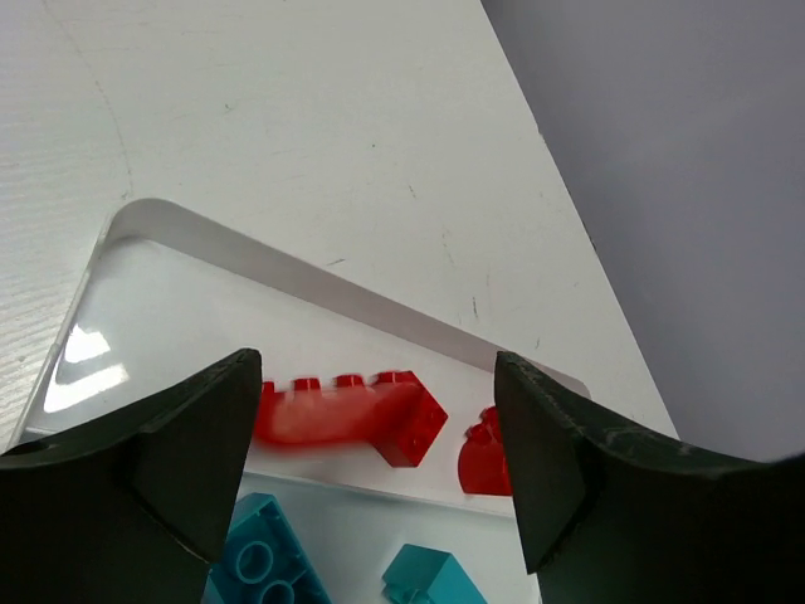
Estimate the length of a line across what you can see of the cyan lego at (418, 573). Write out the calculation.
Actual size ≈ 3.6 cm
Endpoints: (384, 573), (466, 573)
Apparent size = 466 - 384 = 82 px
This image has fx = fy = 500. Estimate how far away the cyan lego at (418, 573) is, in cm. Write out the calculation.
Depth = focal length × actual size / apparent size = 500 × 3.6 / 82 = 22.0 cm
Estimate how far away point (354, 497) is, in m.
0.219
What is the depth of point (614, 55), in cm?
39.9
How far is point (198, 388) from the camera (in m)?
0.105
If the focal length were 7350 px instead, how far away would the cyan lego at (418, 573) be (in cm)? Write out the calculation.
Depth = focal length × actual size / apparent size = 7350 × 3.6 / 82 = 322.7 cm
